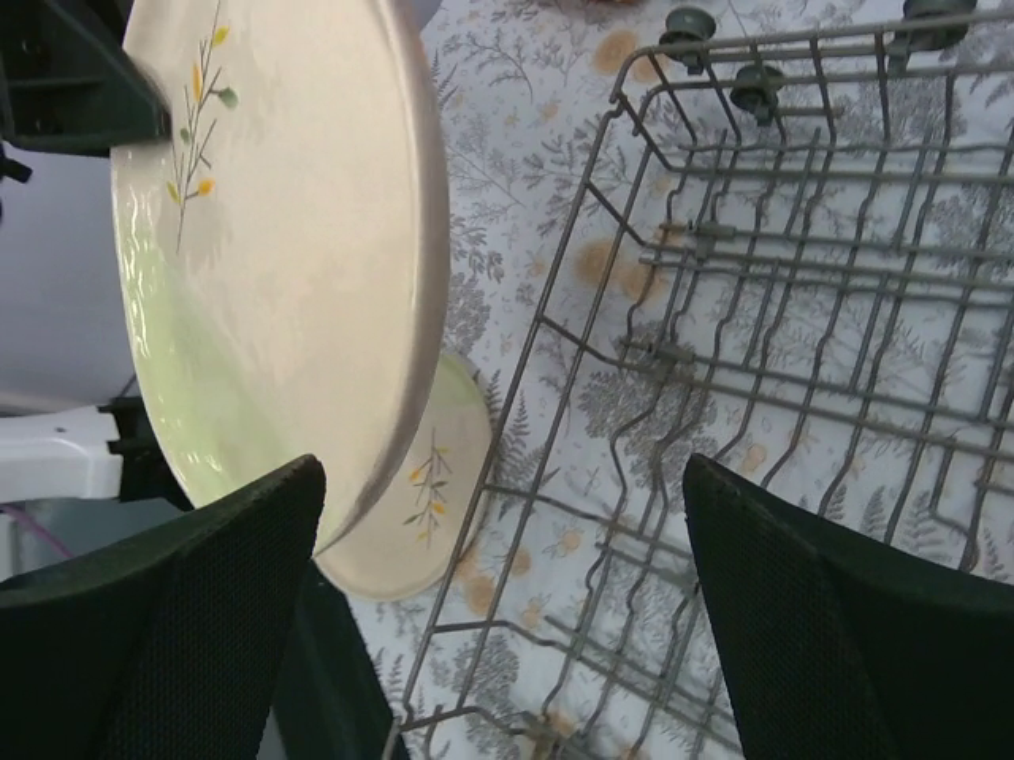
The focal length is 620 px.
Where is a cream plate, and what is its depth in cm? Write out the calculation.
Pixel: (396, 553)
Endpoints: (360, 595), (484, 400)
Apparent span = √((484 − 360)² + (595 − 400)²) = 231 px
Actual span ≈ 18.7 cm
Depth = focal length × actual span / apparent span = 620 × 18.7 / 231 = 50.2 cm
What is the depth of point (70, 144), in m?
0.26
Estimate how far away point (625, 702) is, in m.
0.37
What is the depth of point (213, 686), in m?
0.09
